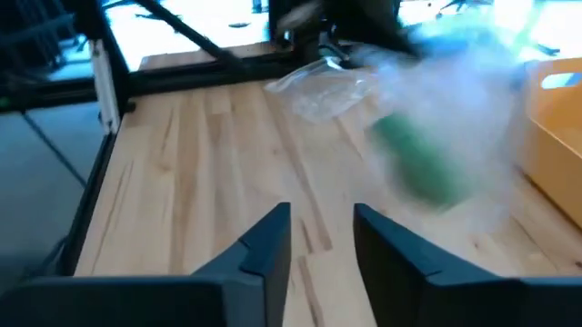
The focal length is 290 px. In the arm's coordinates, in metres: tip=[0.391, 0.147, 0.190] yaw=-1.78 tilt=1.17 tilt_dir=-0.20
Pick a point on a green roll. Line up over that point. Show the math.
Green roll: pixel (418, 163)
Spot straight below the gripper: below the image
Gap right in the image ≈ 0.158 m
Gap up in the image ≈ 0.239 m
Image right, in the arm's axes = (cos(yaw), sin(yaw)) = (cos(-1.78), sin(-1.78)) = (-0.208, -0.978)
Image up, in the arm's axes = (-sin(yaw), cos(yaw)) = (0.978, -0.208)
Move = gap right × image right + gap up × image up = 0.158 × (-0.208, -0.978) + 0.239 × (0.978, -0.208) = (0.201, -0.204) m
Target = tip + move = (0.391, 0.147) + (0.201, -0.204) = (0.592, -0.057) m
Length of the move = √(0.201² + (-0.204)²) = 0.286 m
Already lined up (within 0.02 m)? 0.286 ≥ 0.02, so no
